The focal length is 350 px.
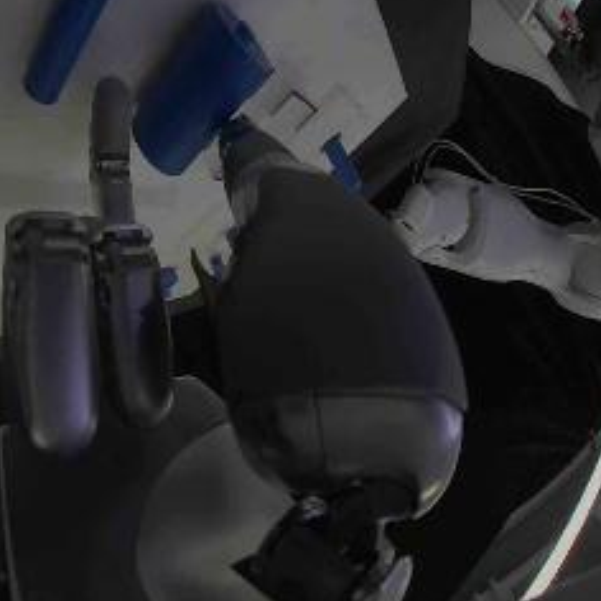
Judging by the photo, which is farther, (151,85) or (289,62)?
(289,62)

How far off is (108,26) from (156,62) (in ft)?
0.097

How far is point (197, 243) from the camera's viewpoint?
0.324 metres

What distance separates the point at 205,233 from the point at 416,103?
11.89 inches

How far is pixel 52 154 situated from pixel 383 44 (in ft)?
0.780

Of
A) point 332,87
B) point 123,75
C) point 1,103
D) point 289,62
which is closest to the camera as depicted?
point 1,103

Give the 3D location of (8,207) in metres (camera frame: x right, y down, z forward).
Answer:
(-0.142, -0.030, 0.124)

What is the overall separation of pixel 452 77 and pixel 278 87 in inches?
15.26

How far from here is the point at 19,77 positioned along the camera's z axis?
3.15 inches

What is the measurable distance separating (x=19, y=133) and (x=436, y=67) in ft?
1.377

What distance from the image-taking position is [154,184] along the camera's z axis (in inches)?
7.72

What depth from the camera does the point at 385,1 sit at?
19.3cm

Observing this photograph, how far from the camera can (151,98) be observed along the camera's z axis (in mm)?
117

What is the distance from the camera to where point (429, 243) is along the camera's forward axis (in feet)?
1.607

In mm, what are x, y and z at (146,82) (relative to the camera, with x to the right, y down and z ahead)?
(-64, -75, 124)

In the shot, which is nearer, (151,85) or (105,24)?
(105,24)

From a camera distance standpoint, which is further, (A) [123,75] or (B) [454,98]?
(B) [454,98]

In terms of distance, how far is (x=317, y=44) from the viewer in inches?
7.18

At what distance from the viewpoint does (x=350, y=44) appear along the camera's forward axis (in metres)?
0.204

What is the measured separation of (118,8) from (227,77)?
1.79 inches

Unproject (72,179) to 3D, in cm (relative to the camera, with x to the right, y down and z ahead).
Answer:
(-11.3, -4.6, 14.2)

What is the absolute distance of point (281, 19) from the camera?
5.76 inches

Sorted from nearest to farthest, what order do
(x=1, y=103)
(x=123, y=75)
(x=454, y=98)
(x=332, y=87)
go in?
(x=1, y=103) → (x=123, y=75) → (x=332, y=87) → (x=454, y=98)
